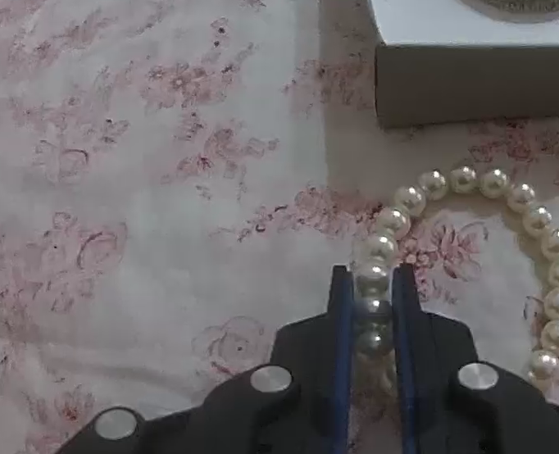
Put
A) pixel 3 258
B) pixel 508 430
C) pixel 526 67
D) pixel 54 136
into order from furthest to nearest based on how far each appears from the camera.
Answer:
pixel 54 136 > pixel 3 258 > pixel 526 67 > pixel 508 430

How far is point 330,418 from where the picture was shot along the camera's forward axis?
75 mm

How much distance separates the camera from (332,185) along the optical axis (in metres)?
0.154

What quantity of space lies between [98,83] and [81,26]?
0.055 metres

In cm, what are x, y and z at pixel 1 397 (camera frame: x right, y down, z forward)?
(-8.7, 5.4, 13.2)

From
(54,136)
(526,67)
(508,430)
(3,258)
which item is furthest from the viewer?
(54,136)

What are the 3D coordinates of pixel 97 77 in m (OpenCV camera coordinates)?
(-0.081, -0.062, 0.203)

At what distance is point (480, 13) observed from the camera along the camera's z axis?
0.615ft

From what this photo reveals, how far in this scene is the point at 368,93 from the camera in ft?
0.567

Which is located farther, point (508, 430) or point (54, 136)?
point (54, 136)

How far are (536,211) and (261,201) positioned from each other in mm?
83

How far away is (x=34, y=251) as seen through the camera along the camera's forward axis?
159 mm

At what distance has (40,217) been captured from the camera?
16.6cm

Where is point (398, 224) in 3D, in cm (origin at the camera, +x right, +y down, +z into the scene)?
(3.4, -0.1, 14.0)

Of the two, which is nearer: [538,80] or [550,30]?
[538,80]

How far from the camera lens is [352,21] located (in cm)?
19.7

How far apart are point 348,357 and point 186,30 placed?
0.174 m

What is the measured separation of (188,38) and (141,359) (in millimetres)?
139

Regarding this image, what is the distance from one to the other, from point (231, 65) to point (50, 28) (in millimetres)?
122

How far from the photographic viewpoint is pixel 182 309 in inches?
5.50

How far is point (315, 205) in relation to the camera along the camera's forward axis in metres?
0.151

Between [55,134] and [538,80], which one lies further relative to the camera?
[55,134]
